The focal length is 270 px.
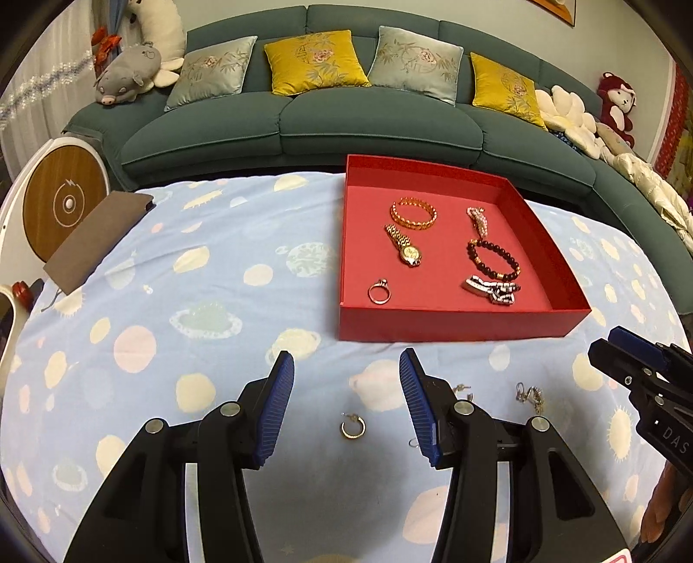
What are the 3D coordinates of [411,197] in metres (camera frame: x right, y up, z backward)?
(0.085, 0.126, -0.341)

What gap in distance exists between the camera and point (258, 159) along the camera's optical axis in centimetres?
81.1

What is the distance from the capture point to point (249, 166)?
2.736 ft

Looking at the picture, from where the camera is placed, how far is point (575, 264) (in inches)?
11.28

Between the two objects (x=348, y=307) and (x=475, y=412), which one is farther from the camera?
(x=348, y=307)

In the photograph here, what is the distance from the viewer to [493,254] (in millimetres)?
281

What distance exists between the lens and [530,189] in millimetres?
859

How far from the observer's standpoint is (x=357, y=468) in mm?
147

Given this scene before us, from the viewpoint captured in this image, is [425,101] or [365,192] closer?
[365,192]

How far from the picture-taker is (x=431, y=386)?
9.0cm

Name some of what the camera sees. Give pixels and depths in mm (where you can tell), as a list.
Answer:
- brown pouch (98,241)
- dark bead bracelet (494,260)
- green sofa (303,121): 716 mm
- gold bracelet (414,213)
- silver band (492,290)
- gold watch (405,247): 263 mm

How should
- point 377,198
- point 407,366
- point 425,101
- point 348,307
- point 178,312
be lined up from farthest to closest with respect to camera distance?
point 425,101 > point 377,198 > point 178,312 > point 348,307 > point 407,366

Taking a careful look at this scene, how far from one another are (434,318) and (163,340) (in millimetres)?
223

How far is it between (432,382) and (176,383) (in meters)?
0.188

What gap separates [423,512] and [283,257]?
0.252 m

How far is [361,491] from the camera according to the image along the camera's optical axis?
0.136 metres

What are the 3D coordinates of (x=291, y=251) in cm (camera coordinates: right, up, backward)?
(-5.8, 4.0, -26.7)

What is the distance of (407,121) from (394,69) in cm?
44.8
